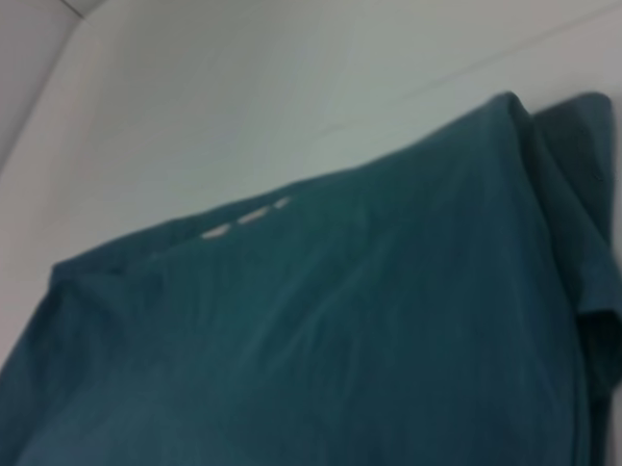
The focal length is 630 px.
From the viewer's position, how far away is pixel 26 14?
113.5 cm

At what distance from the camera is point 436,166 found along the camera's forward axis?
373 millimetres

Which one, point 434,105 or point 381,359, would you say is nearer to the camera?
point 381,359

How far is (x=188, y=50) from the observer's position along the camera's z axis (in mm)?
761

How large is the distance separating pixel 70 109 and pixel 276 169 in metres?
0.576

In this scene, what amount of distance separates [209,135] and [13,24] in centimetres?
71.5

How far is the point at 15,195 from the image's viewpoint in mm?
910

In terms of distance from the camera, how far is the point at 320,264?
0.396 metres

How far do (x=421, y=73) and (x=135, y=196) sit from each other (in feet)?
1.088

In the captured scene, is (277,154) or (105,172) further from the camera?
(105,172)

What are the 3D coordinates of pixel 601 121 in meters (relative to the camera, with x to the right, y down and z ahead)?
(0.144, -0.056, 0.317)

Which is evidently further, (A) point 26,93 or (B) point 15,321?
(A) point 26,93

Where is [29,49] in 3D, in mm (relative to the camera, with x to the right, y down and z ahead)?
(-499, -326, 1130)

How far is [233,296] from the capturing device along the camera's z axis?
439mm

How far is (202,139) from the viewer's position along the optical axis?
60.9 centimetres

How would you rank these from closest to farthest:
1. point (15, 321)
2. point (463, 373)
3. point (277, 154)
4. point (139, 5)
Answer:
1. point (463, 373)
2. point (277, 154)
3. point (15, 321)
4. point (139, 5)

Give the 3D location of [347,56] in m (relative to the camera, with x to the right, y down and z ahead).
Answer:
(0.030, -0.144, 0.516)

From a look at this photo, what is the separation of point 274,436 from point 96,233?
15.09 inches

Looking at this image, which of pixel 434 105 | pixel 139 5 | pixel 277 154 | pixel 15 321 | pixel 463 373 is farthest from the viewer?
pixel 139 5

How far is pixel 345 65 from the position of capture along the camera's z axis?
51.0cm

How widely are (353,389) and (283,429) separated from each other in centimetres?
4.9

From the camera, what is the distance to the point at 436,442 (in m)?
0.284
